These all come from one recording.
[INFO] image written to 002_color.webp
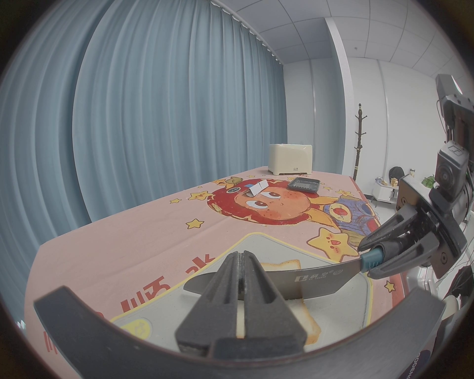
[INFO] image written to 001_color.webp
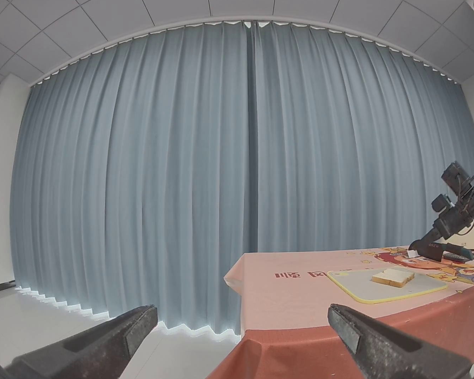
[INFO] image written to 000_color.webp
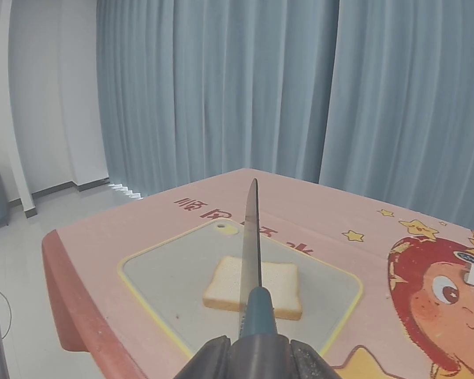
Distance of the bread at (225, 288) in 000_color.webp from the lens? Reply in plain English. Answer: That's 221 millimetres.
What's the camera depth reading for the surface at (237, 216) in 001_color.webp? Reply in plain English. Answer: Roughly 1121 millimetres from the viewpoint.
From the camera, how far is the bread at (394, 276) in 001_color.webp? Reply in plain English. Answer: The camera is 316 millimetres from the bread at (394, 276) in 001_color.webp.
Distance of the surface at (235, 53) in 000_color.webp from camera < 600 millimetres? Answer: no
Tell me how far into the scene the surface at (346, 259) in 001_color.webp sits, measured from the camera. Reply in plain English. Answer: Depth: 579 millimetres.
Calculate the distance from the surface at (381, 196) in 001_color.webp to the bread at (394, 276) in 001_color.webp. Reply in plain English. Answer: That's roughly 989 millimetres.
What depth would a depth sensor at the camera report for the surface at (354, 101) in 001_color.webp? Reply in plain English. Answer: It's roughly 1229 millimetres from the lens.
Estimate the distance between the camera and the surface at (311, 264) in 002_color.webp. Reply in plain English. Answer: Roughly 142 millimetres.
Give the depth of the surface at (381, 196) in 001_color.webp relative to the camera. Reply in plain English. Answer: The depth is 1069 millimetres.
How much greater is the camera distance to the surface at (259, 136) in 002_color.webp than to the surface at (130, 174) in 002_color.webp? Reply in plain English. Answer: by 1052 millimetres
